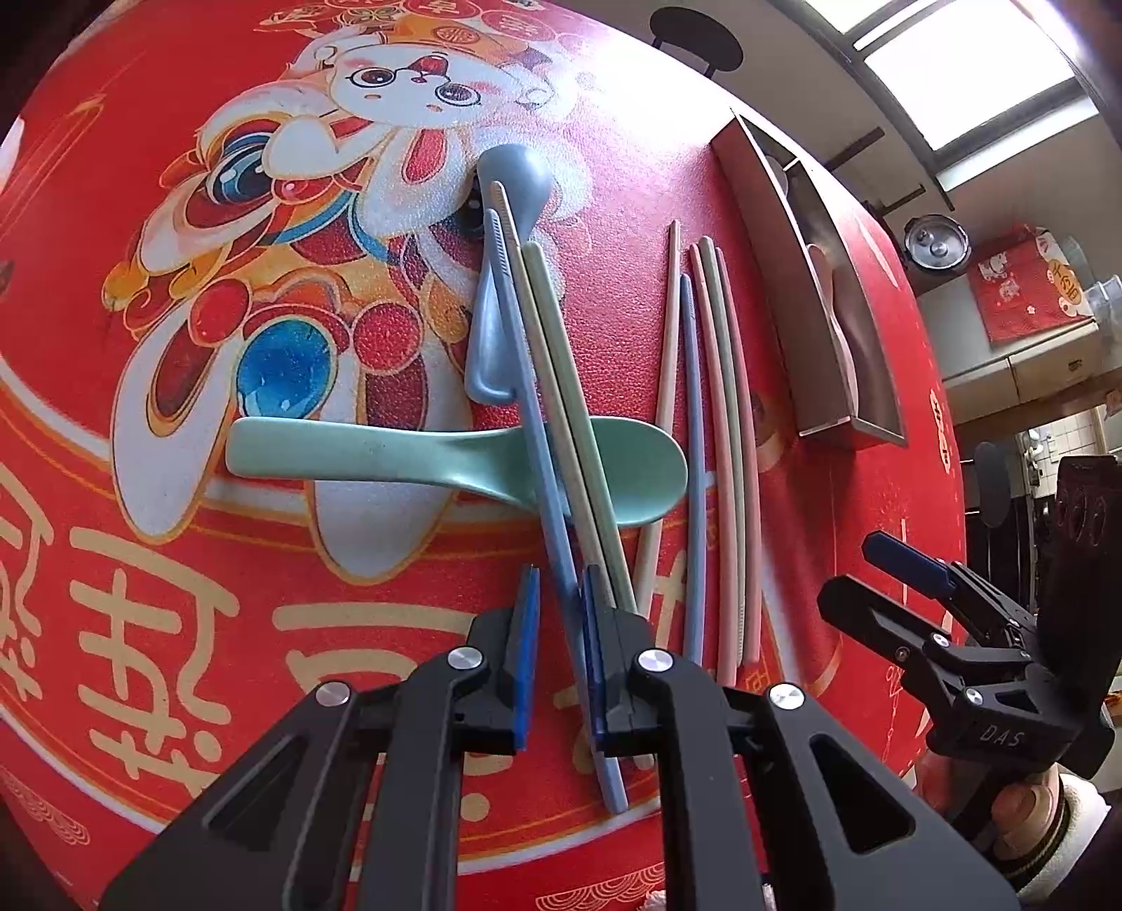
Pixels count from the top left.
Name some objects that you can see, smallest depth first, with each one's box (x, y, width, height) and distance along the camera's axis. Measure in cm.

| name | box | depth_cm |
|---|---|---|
| blue chopstick | [485, 208, 143, 606] | 12.2 |
| blue spoon | [465, 144, 89, 262] | 13.1 |
| green spoon | [226, 416, 461, 111] | 14.2 |
| beige chopstick | [633, 219, 48, 399] | 15.4 |
| blue chopstick | [680, 273, 27, 392] | 15.4 |
| pink chopstick | [690, 245, 53, 441] | 16.1 |
| pink chopstick | [716, 248, 46, 418] | 16.7 |
| beige chopstick | [698, 236, 49, 428] | 21.1 |
| pink spoon | [806, 243, 53, 172] | 25.8 |

